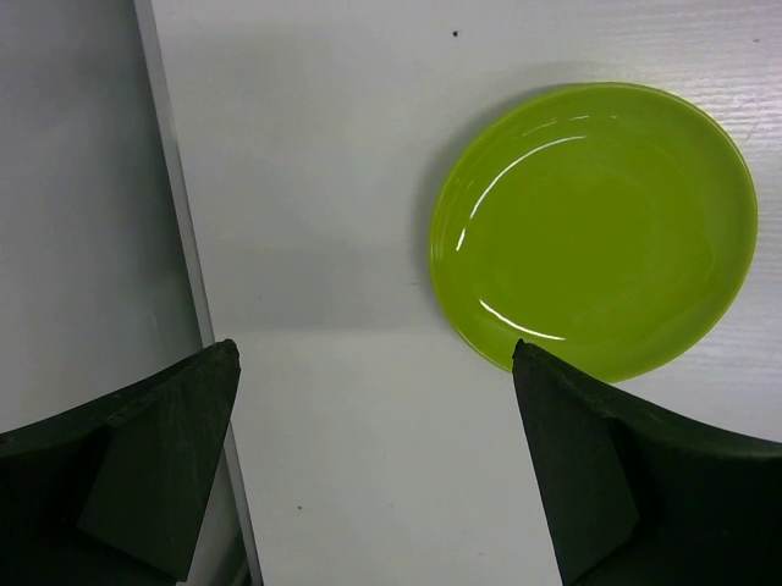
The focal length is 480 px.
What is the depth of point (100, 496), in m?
0.08
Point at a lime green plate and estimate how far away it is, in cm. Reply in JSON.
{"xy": [595, 226], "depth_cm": 23.6}
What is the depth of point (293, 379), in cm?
30.1
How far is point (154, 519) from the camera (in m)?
0.10
